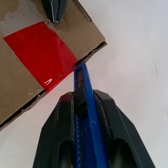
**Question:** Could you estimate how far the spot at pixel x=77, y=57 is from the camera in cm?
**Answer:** 13.2cm

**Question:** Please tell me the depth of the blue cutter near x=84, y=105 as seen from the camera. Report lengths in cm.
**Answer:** 7.7cm

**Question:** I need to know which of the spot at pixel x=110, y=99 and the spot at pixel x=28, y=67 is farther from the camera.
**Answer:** the spot at pixel x=28, y=67

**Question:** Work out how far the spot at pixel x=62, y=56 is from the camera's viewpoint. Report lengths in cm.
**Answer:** 12.6cm

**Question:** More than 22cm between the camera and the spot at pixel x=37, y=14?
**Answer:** no

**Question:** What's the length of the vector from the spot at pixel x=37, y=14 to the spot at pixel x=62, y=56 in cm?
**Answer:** 4.8cm

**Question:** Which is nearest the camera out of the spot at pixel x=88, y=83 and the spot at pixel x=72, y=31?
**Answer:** the spot at pixel x=88, y=83

